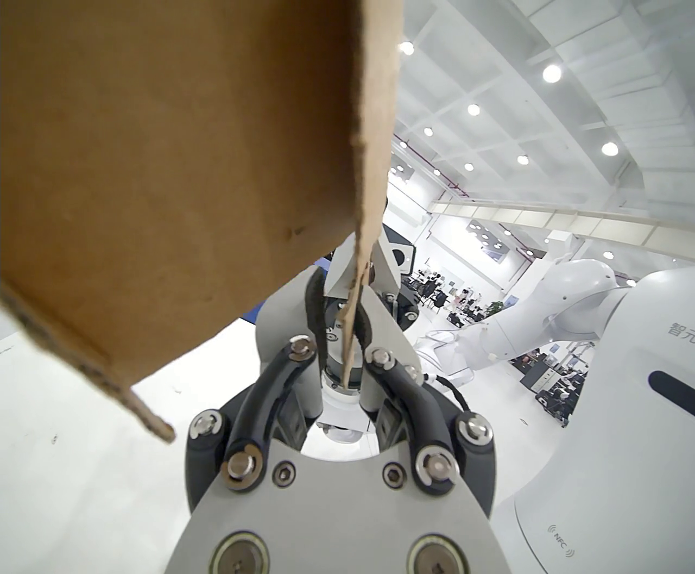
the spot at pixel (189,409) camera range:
0.390 metres
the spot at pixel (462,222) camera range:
7.110 metres
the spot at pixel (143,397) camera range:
0.365 metres
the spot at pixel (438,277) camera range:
7.206 metres
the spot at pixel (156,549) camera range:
0.234 metres
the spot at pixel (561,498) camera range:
0.305 metres
